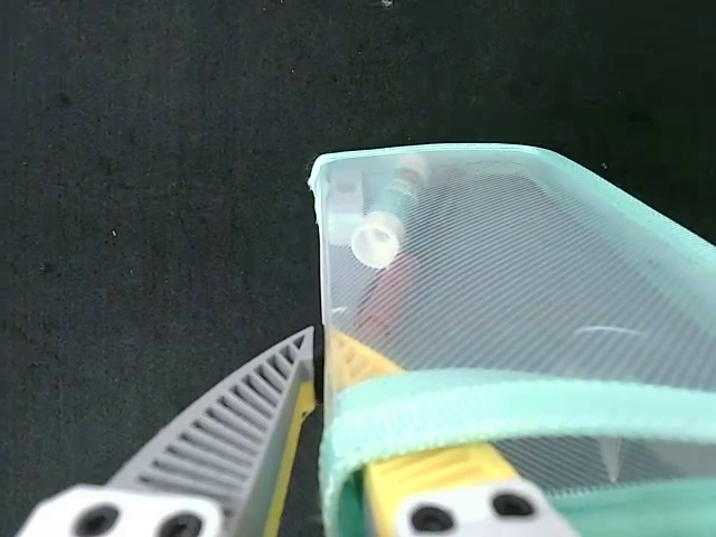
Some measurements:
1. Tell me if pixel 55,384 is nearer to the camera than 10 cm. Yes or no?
No
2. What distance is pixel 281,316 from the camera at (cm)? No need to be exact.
27 cm
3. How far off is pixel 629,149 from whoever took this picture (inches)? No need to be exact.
11 in
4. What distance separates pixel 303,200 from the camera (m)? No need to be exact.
0.27 m
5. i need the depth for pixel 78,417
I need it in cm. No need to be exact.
27 cm
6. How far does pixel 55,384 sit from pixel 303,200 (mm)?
166 mm
